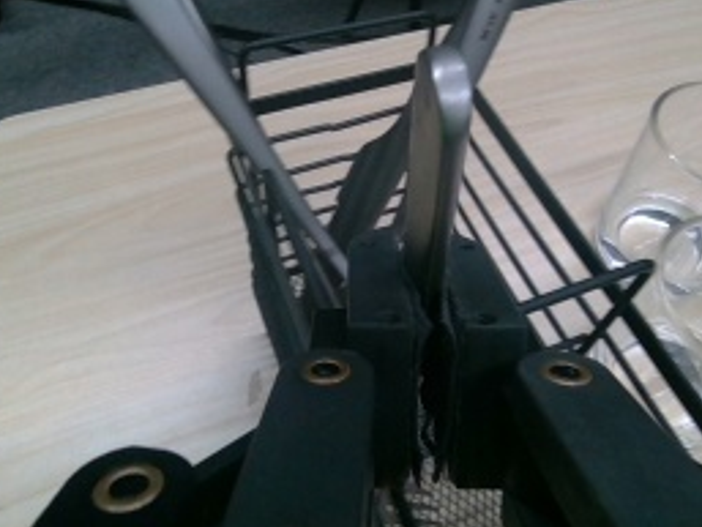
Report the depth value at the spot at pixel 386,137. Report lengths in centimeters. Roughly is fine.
21 cm

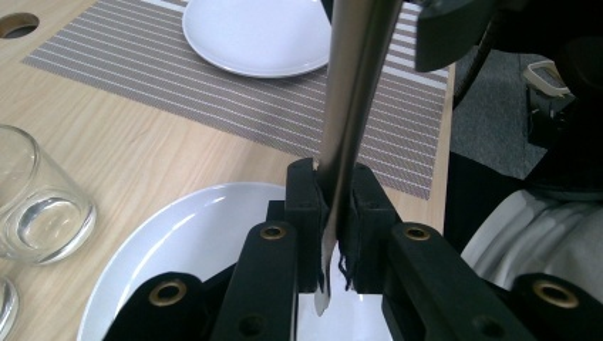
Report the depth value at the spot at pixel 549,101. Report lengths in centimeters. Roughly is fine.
123 cm

